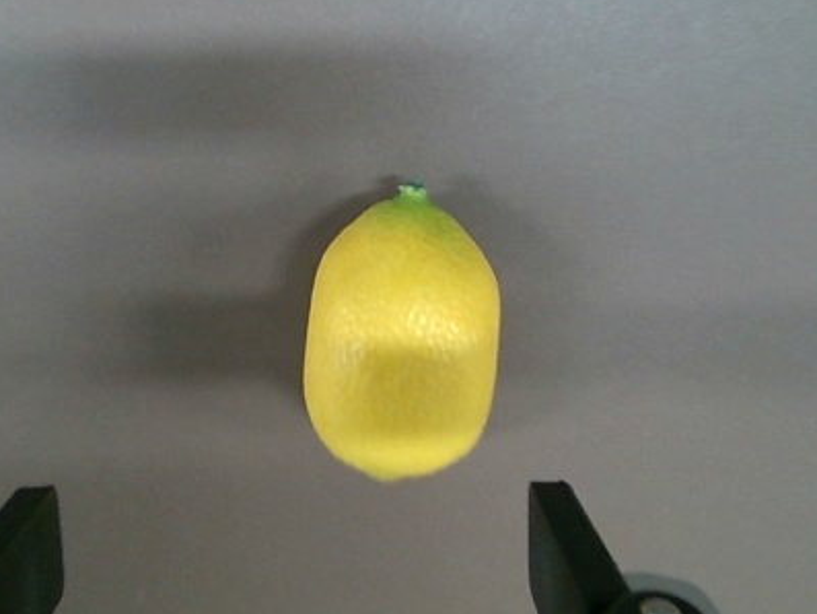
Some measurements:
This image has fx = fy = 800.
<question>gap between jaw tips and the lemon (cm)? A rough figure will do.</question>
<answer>8 cm in a straight line.</answer>
